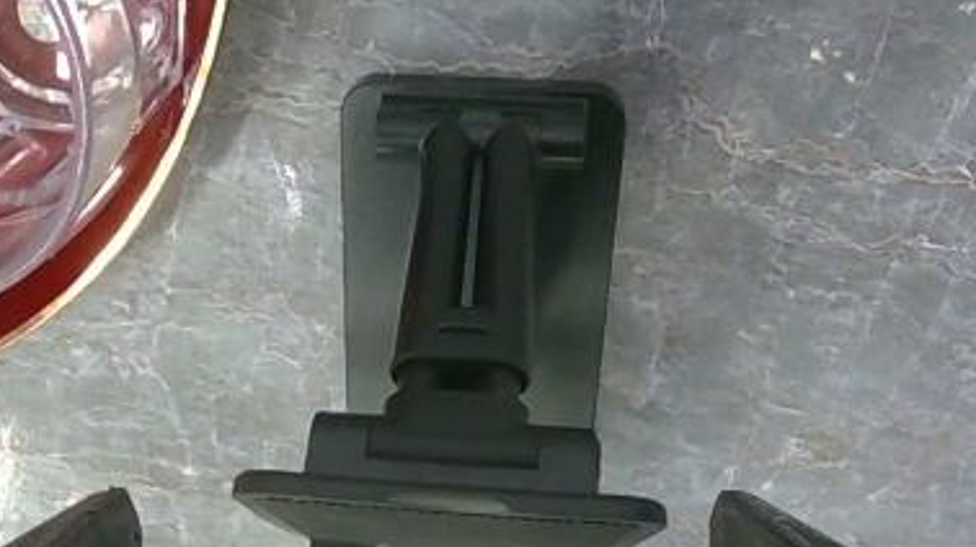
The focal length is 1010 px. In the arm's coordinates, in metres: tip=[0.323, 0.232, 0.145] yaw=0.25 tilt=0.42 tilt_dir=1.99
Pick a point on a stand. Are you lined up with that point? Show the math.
Stand: at (453, 514)
Where the gripper would land: (428, 463)
Offset right in the picture ≈ 0.005 m
Offset up in the picture ≈ -0.005 m
Picture right, in the arm's axes = (cos(yaw), sin(yaw)) = (cos(0.25), sin(0.25)) = (0.969, 0.247)
Picture up, in the arm's axes = (-sin(yaw), cos(yaw)) = (-0.247, 0.969)
Move = offset right × picture right + offset up × picture up = 0.005 × (0.969, 0.247) + (-0.005) × (-0.247, 0.969) = (0.006, -0.004) m
Goal = tip + move = (0.323, 0.232) + (0.006, -0.004) = (0.329, 0.228) m
Distance to move = √(0.006² + (-0.004)²) = 0.007 m
Lined up (within 0.02 m)? 0.007 < 0.02, so yes
